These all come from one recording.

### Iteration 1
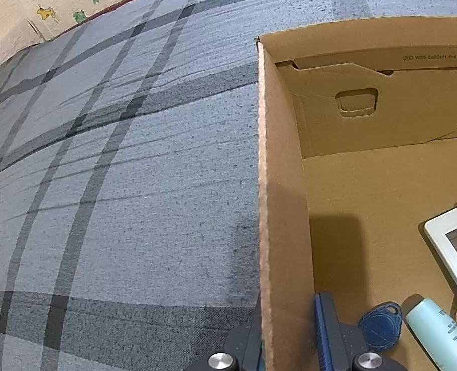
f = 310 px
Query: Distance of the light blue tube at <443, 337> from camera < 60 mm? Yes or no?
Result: no

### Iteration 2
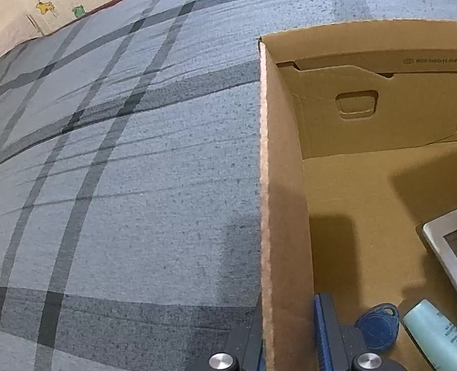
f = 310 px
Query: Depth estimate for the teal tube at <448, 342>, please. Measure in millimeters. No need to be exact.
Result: I'd say 115 mm.
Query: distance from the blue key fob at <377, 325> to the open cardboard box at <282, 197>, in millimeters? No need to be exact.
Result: My estimate is 106 mm.
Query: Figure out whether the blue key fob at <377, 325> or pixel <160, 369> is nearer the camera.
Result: Pretty sure it's the blue key fob at <377, 325>.
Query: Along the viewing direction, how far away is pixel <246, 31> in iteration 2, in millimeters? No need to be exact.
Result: Approximately 423 mm.

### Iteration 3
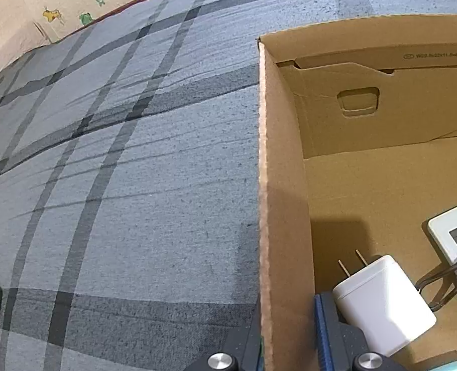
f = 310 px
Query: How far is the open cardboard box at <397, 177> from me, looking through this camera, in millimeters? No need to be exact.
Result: It's 207 mm away.
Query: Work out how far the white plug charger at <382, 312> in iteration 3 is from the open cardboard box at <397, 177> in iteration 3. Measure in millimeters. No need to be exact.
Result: Close to 112 mm.
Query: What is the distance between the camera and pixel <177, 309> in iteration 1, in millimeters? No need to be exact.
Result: It's 212 mm away.
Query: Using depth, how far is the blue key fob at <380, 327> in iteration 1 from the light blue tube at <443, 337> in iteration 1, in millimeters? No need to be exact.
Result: I get 40 mm.
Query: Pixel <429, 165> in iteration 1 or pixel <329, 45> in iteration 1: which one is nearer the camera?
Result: It looks like pixel <329, 45> in iteration 1 is nearer.
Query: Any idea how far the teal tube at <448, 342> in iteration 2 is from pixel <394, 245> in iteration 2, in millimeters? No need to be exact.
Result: 77 mm or so.
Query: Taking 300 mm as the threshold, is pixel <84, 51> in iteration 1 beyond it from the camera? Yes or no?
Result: yes
